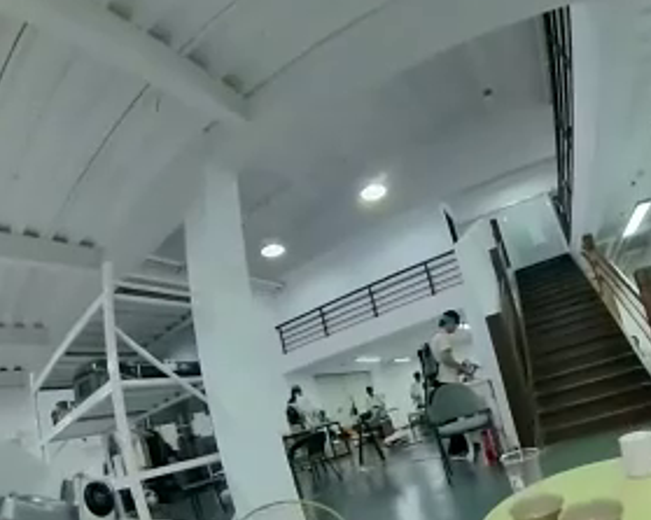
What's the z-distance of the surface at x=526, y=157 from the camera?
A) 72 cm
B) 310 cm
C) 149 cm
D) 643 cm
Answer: D
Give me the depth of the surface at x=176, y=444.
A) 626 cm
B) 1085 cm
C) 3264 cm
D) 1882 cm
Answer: A
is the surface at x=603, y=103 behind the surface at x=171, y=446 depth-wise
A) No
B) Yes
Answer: A
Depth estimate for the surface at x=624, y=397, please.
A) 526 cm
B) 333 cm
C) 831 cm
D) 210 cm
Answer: D
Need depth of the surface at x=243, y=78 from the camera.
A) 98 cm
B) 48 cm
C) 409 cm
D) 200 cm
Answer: D
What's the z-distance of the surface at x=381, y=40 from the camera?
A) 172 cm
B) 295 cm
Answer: A
